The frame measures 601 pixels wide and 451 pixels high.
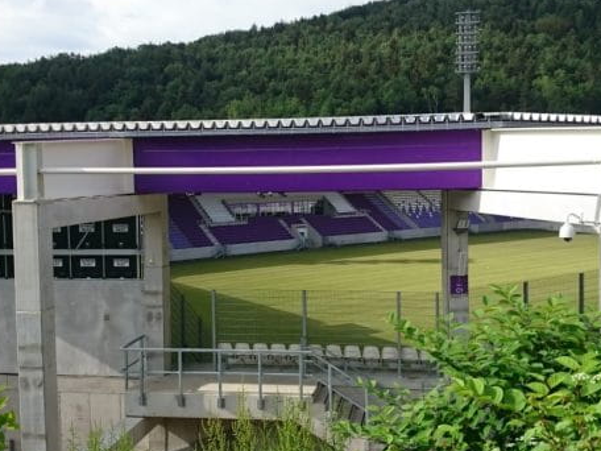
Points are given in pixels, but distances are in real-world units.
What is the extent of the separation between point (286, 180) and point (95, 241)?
218 inches

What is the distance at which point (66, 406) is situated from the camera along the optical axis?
1719 centimetres

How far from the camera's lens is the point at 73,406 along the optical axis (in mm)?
17057

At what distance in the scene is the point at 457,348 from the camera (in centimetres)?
528

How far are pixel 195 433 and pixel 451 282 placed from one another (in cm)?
547

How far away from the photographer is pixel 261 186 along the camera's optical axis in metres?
13.8

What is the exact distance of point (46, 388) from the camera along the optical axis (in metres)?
11.3

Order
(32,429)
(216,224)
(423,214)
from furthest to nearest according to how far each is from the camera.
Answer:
1. (423,214)
2. (216,224)
3. (32,429)

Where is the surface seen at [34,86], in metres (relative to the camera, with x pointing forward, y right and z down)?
(76.81, -23.71, -12.42)

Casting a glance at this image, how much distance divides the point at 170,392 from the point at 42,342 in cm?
408

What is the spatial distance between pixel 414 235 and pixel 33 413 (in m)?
50.5

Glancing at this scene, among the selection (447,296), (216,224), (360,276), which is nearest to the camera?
(447,296)

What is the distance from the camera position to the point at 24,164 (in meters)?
11.1

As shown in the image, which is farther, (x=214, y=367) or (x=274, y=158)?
(x=214, y=367)

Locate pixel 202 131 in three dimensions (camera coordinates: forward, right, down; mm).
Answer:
(13512, -1546, -1486)

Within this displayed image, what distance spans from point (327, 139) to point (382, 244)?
1719 inches

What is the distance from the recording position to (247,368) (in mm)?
18012

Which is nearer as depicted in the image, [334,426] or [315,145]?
[334,426]

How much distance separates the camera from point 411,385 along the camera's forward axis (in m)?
16.4

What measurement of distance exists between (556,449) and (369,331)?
21111 millimetres

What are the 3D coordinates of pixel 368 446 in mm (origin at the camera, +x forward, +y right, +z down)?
(12510, 990, 3215)

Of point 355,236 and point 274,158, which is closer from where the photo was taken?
point 274,158

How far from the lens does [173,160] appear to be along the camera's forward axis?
45.8 feet
